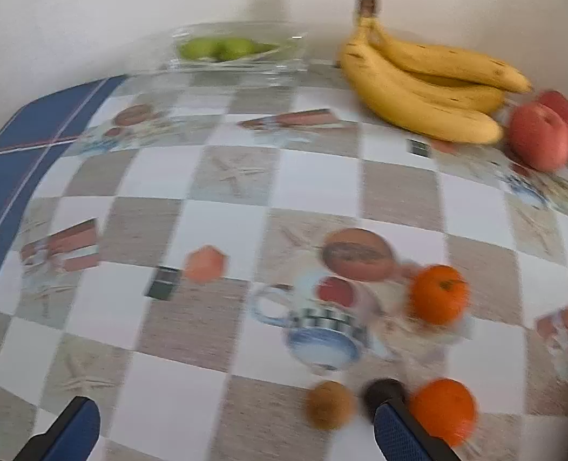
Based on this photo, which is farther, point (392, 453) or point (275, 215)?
point (275, 215)

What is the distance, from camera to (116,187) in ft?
0.878

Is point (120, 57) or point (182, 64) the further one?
point (120, 57)

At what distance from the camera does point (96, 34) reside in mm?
377

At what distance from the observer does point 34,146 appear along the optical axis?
1.154 ft

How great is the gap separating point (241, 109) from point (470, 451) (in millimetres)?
350

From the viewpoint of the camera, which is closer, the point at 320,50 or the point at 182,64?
the point at 182,64

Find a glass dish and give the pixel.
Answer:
[228, 48]

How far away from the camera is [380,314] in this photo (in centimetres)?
19.7

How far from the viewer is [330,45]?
0.372m

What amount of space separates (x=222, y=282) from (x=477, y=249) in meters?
0.188

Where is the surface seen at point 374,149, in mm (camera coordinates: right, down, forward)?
(80, -73, 279)

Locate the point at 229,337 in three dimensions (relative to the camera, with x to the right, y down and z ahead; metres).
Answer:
(-0.033, 0.065, 0.192)

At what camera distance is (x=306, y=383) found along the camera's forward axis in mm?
174

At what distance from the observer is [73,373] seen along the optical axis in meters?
0.177

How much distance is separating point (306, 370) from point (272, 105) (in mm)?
261

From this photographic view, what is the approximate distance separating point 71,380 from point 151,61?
35.8 centimetres

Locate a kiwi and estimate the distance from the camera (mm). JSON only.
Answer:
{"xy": [330, 403], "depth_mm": 148}

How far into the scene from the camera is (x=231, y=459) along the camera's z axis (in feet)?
0.488
